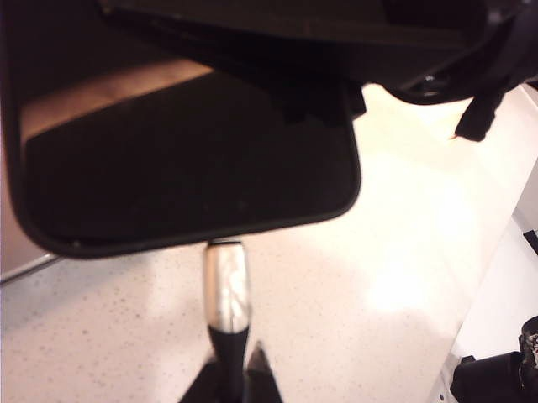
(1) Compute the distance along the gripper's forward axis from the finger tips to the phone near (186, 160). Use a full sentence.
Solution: Depth-wise, along the approach, the phone near (186, 160) lies in front of the fingers by 1.1 cm.
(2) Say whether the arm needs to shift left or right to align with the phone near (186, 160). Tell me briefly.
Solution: Measured against the claw, the phone near (186, 160) lies left.
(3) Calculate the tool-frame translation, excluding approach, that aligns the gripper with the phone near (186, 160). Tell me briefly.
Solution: Move the gripper 1.0 cm left and 4.7 cm up.
